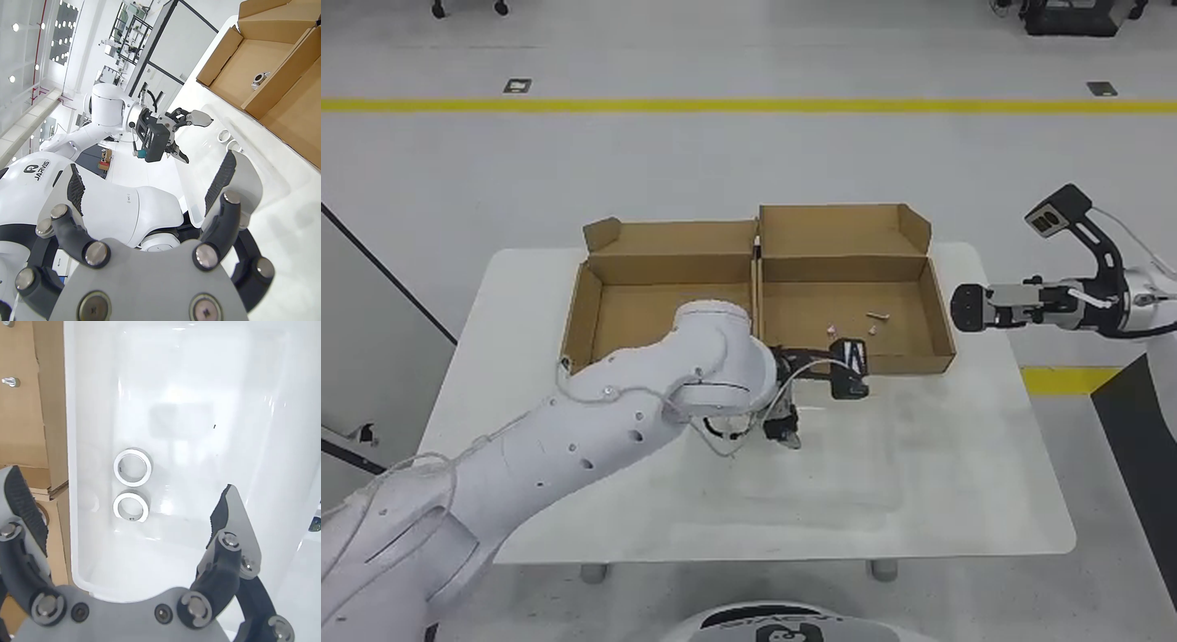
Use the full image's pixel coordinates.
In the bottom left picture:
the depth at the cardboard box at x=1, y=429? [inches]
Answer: Depth: 10.1 inches.
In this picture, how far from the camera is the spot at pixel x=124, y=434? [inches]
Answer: Maybe 9.6 inches.
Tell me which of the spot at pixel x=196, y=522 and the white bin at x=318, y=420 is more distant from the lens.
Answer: I'd go with the spot at pixel x=196, y=522.
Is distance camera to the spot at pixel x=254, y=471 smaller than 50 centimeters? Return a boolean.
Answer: true
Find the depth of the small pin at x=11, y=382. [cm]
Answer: Its depth is about 22.1 centimeters.
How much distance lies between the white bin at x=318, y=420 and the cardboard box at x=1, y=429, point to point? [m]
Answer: About 0.408 meters, straight-line.
